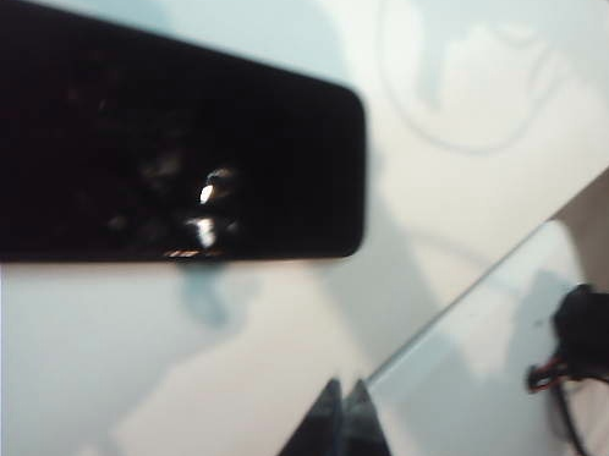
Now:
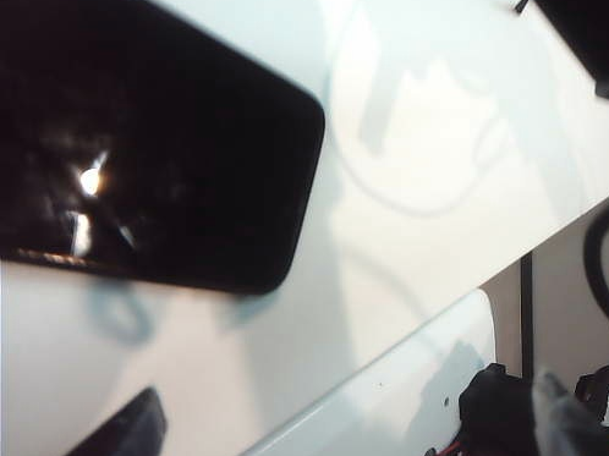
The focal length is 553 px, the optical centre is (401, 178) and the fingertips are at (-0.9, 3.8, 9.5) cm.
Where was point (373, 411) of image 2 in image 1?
[470, 338]
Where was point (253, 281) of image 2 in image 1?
[335, 247]
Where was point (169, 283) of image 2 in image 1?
[262, 258]
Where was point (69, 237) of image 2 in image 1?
[195, 237]
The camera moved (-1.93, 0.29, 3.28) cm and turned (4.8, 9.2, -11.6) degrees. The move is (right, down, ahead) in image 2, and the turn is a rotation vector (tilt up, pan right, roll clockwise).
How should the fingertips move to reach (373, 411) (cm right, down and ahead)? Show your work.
Match in image 1: (470, 338)
Lens distortion: small
Corrected for the turn = (470, 338) rotated by (-4.8, -9.2, 11.6) degrees = (343, 391)
Parallax in x = 343 - 373 = -30 px
Pixels from centre = 343 - 401 = -58 px
Depth = (focal length * move right - pixels from centre * move ahead) / parallax = (553 * (-1.93) - (-58) * 3.28) / (-30) = (-1067.29 - (-190.24)) / (-30) = -877.05 / (-30) = 29.2 cm
Right of the camera = (x - centre x) * depth / focal length = (373 - 401) * 29.2 / 553 = -1.5 cm
Down from the camera = (y - centre y) * depth / focal length = (411 - 178) * 29.2 / 553 = 12.3 cm
From the fingertips = (right, down, depth) - fingertips = (-1.5, 12.3, 29.2) - (-0.9, 3.8, 9.5) = (-0.6, 8.5, 19.7) cm
Between the fingers? no
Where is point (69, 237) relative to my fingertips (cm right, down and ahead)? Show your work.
Match in image 1: (195, 237)
Lens distortion: small
Corrected for the turn = (195, 237) rotated by (-4.8, -9.2, 11.6) degrees = (71, 235)
Parallax in x = 71 - 69 = 2 px, too small to triangulate
Depth by eye ~ 14.5 cm
Right of the camera = (x - centre x) * depth / focal length = (69 - 401) * 14.5 / 553 = -8.7 cm
Down from the camera = (y - centre y) * depth / focal length = (237 - 178) * 14.5 / 553 = 1.5 cm
From the fingertips = (right, down, depth) - fingertips = (-8.7, 1.5, 14.5) - (-0.9, 3.8, 9.5) = (-7.8, -2.3, 5.0) cm
Between the fingers? no
